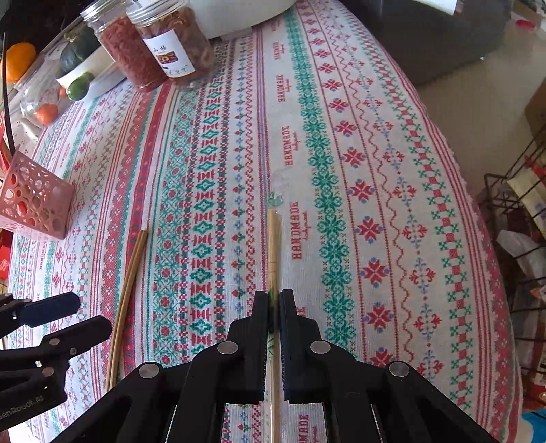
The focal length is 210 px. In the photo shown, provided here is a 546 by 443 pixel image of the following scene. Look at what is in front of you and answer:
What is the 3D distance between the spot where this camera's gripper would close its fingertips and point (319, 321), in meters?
0.038

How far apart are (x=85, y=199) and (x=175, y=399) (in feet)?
0.836

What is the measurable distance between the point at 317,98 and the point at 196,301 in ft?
0.645

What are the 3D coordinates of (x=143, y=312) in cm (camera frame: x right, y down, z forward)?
(-10.2, 6.5, 17.0)

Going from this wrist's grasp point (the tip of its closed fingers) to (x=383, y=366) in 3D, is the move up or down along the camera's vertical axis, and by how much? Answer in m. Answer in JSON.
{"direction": "down", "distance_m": 0.048}

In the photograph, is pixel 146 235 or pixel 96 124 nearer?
pixel 146 235

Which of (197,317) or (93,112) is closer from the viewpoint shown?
(197,317)

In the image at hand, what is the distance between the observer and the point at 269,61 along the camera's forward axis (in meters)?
0.233

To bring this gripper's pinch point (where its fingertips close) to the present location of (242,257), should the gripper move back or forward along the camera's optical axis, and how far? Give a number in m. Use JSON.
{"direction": "forward", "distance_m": 0.041}

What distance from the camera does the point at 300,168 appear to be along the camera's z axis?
0.184m

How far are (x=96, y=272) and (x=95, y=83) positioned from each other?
26.4cm

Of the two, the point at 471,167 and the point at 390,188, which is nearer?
the point at 390,188

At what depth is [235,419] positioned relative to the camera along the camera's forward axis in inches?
5.25

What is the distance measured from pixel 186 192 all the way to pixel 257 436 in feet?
0.632

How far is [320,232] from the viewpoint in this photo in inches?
6.54

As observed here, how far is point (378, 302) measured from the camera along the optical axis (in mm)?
144

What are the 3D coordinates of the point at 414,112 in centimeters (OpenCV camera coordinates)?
(12.3, -10.2, 18.0)

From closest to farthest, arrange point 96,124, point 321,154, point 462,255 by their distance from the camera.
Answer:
point 462,255
point 321,154
point 96,124

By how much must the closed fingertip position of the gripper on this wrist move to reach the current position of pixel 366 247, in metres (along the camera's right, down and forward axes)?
(0.058, -0.025, 0.027)

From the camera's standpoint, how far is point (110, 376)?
15.1 centimetres

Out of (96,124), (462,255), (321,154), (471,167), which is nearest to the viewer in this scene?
(462,255)

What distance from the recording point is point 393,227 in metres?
0.157

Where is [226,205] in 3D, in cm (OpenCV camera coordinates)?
(-3.6, -1.8, 18.6)

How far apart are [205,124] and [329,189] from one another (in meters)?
0.133

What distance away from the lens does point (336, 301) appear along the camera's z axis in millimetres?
150

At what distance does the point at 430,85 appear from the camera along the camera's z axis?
54.8 centimetres

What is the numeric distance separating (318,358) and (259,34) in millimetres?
349
